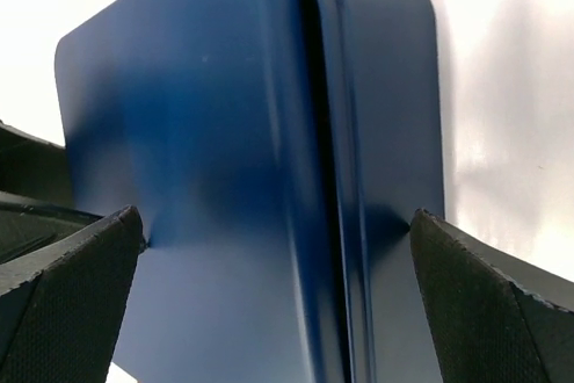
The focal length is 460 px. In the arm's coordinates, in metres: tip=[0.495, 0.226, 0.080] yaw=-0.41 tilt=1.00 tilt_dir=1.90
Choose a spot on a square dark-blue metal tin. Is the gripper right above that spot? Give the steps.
Square dark-blue metal tin: pixel (248, 98)
Spot straight below the gripper: (273, 221)
Error right in the picture ≈ 0.005 m, after correcting for the viewing angle (in raw pixels, the point is left of the landing spot)
Error up in the picture ≈ 0.041 m
Picture right, in the arm's axes = (cos(yaw), sin(yaw)) = (cos(-0.41), sin(-0.41)) = (0.917, -0.399)
Picture up, in the arm's axes = (-sin(yaw), cos(yaw)) = (0.399, 0.917)
Move = error right × picture right + error up × picture up = 0.005 × (0.917, -0.399) + 0.041 × (0.399, 0.917) = (0.021, 0.036) m
Goal = tip + move = (0.495, 0.226) + (0.021, 0.036) = (0.516, 0.262) m
Length of the move = √(0.021² + 0.036²) = 0.042 m
Lined up (within 0.02 m)? 0.042 ≥ 0.02, so no
